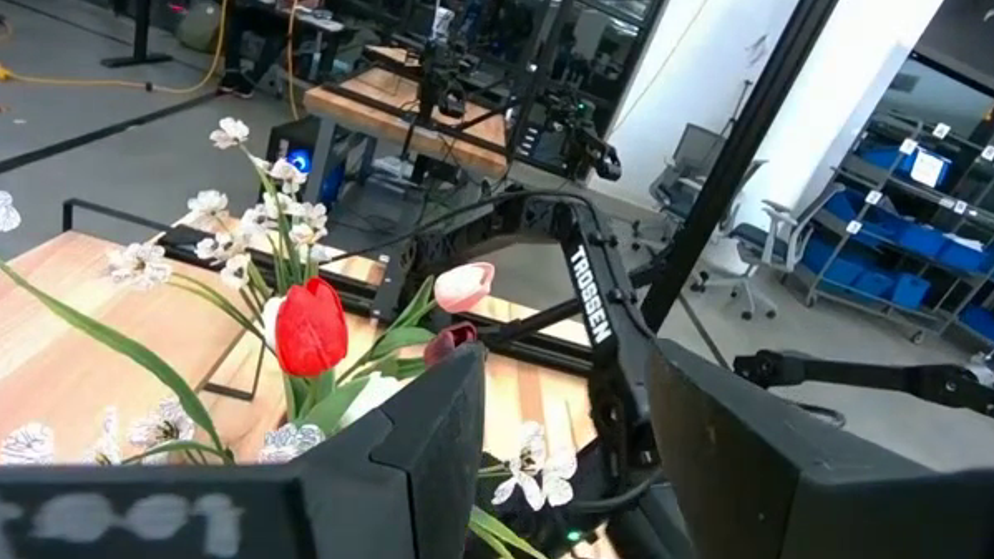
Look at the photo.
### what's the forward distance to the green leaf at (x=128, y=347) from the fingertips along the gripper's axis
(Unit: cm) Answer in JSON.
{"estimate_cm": 8.8}

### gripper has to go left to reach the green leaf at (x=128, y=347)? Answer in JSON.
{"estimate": true}

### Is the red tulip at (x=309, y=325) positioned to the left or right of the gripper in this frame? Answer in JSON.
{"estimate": "left"}

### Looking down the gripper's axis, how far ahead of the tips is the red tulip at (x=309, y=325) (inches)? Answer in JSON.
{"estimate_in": 5.2}

